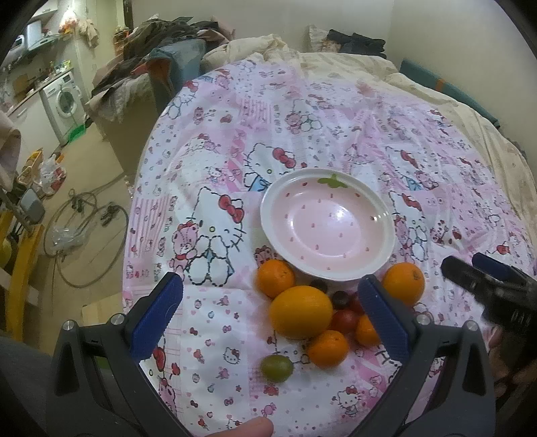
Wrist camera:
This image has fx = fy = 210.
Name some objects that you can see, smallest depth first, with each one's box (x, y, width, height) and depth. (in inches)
green lime: [260, 355, 33, 28]; 6.1 in
yellow orange fruit: [307, 330, 43, 38]; 6.4 in
yellow orange fruit: [269, 286, 64, 53]; 6.9 in
yellow orange fruit: [355, 315, 26, 32]; 7.0 in
red tomato: [328, 309, 30, 25]; 7.8 in
yellow orange fruit: [382, 262, 43, 44]; 7.8 in
red tomato: [348, 292, 16, 23]; 8.3 in
yellow orange fruit: [256, 259, 39, 40]; 8.5 in
pink plate: [260, 168, 135, 113]; 11.8 in

